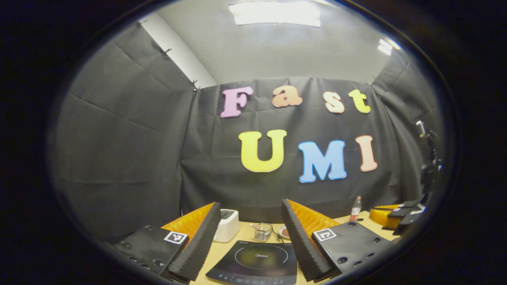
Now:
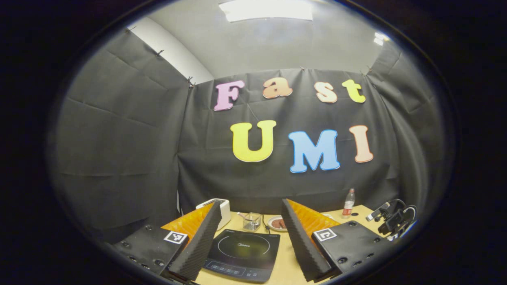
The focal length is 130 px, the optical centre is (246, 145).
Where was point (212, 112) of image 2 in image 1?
[218, 119]
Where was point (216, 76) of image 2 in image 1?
[220, 81]
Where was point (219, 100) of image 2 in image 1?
[226, 107]
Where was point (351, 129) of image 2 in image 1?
[357, 139]
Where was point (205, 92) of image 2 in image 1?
[211, 97]
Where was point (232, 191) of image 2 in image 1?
[240, 201]
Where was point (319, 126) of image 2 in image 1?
[327, 137]
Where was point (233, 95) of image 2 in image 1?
[241, 101]
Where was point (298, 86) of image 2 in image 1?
[307, 95]
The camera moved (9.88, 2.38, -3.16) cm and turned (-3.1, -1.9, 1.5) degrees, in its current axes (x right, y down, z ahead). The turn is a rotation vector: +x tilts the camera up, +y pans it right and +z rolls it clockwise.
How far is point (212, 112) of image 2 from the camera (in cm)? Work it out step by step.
Match in image 1: (218, 119)
Lens distortion: too large to triangulate
Estimated depth ≈ 113.5 cm
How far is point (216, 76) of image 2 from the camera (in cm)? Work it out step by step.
Match in image 1: (220, 81)
Lens distortion: too large to triangulate
Estimated depth ≈ 243.8 cm
